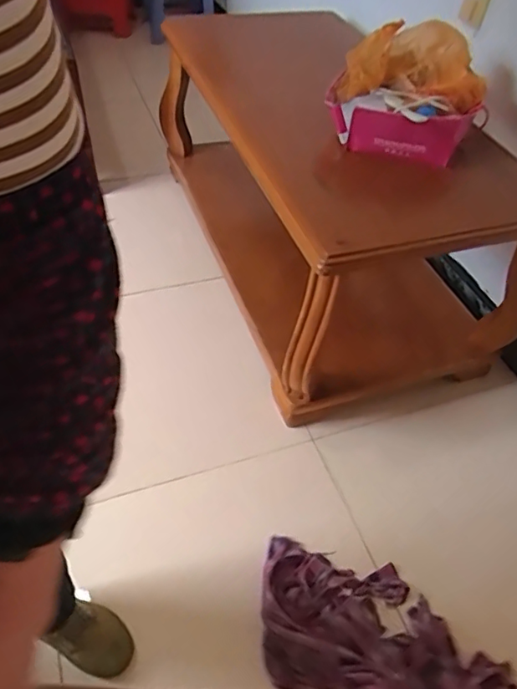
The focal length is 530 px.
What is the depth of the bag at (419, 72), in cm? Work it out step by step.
Endpoints: (339, 79), (486, 92)
Real span: about 31.9 cm
Apparent span = sqrt((486 - 339)^2 + (92 - 79)^2) = 148 px
Distance from the camera = focal length * real span / apparent span = 530 * 31.9 / 148 = 114.2 cm
